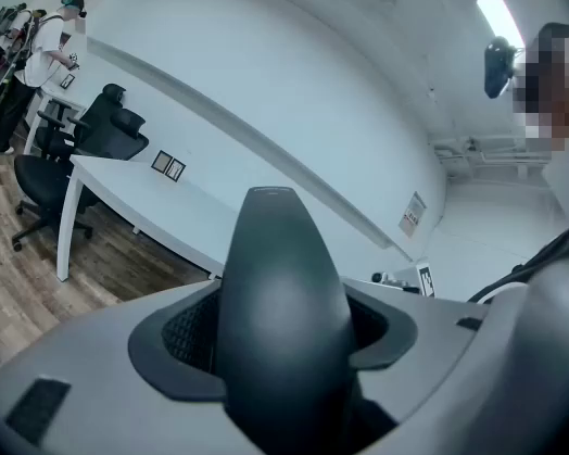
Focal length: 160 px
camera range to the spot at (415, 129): 1.5 m
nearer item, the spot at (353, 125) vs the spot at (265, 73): The spot at (265, 73)
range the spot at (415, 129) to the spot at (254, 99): 2.0 m
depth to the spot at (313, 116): 1.2 m
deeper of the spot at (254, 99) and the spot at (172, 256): The spot at (172, 256)
